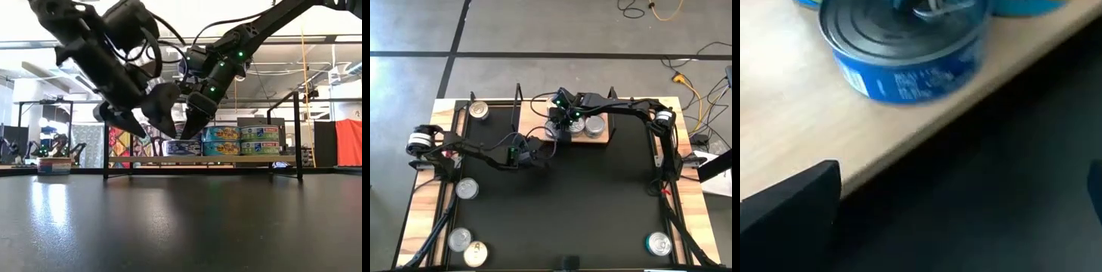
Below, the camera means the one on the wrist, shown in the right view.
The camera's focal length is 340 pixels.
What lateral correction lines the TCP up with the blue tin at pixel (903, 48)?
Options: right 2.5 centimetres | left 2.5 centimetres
left 2.5 centimetres
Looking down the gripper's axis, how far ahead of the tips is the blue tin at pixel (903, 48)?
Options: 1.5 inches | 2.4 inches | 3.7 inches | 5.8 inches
2.4 inches
